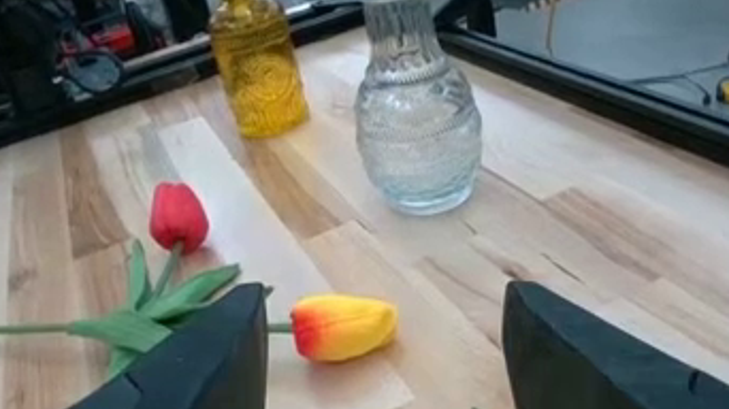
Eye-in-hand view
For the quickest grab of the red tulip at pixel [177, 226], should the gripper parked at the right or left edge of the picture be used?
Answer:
left
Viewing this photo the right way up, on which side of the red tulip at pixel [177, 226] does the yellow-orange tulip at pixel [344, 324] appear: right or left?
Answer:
right
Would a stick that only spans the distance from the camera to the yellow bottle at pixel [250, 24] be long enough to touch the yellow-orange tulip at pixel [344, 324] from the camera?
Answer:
yes
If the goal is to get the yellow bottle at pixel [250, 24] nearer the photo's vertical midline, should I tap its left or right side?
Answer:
left
